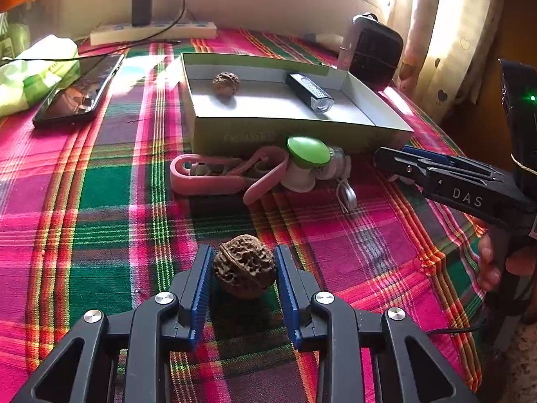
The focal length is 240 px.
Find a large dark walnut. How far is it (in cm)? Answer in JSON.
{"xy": [244, 266], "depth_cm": 10.1}
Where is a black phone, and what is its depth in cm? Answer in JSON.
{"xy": [74, 103], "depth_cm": 19.5}
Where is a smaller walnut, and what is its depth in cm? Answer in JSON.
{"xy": [226, 84], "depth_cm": 22.7}
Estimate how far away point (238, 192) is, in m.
0.16
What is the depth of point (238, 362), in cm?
9.4
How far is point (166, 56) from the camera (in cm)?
30.9
